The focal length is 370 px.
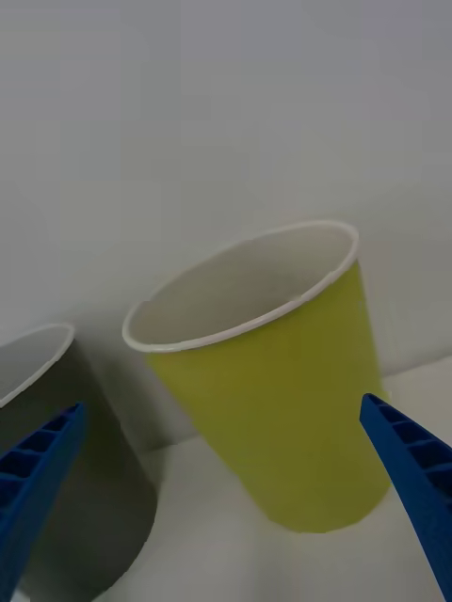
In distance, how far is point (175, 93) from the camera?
0.346 meters

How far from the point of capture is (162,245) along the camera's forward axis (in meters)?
0.398

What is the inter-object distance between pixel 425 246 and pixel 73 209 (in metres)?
0.379

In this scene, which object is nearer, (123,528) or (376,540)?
(376,540)

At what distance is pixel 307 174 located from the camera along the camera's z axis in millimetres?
368

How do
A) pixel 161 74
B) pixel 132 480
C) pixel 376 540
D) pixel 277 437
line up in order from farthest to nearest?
pixel 132 480, pixel 161 74, pixel 376 540, pixel 277 437

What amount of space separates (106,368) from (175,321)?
0.526 ft

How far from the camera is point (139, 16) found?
327 mm

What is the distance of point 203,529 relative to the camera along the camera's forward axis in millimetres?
377

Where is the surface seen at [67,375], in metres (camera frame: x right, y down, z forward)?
(-0.141, 0.066, 0.330)

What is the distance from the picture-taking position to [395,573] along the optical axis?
0.911ft

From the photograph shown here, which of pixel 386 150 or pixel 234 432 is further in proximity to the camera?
pixel 386 150

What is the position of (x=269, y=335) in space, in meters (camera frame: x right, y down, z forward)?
(0.027, 0.020, 0.220)

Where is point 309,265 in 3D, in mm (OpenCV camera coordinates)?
(78, -33, 339)

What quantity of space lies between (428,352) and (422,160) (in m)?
0.229

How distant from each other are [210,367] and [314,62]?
0.953ft

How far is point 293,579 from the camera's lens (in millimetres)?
301

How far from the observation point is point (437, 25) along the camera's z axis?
1.046 feet

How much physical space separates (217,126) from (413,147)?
0.193 m

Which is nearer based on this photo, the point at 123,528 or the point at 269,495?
the point at 269,495

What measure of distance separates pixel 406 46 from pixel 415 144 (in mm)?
84

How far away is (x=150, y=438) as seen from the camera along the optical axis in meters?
0.513

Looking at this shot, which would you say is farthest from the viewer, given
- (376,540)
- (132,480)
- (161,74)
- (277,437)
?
(132,480)
